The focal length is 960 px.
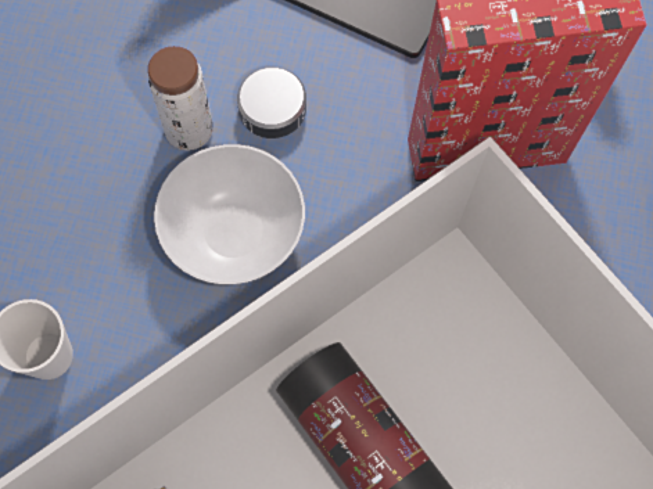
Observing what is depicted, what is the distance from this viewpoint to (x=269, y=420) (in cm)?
106.5

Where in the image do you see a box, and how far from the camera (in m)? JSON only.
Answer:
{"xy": [520, 69], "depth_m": 0.947}

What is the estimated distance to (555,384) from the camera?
1.084 metres

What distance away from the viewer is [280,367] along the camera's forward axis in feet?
3.565

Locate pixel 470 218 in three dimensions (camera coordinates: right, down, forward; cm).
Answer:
(16.3, -3.0, 109.7)

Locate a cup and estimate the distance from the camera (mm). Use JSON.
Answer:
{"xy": [31, 340], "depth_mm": 1087}

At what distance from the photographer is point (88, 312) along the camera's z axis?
110.9 cm

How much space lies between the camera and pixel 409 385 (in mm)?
1081

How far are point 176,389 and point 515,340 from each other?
0.400m

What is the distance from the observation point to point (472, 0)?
2.984ft

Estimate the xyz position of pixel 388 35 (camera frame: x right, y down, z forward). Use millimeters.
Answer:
(79, -266, 1229)

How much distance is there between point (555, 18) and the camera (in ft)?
2.964

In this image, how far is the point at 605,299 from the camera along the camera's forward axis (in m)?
0.930

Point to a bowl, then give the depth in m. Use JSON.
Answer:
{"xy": [229, 214], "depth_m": 1.150}

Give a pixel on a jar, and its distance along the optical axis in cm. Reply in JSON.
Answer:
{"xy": [180, 97], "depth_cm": 105.9}
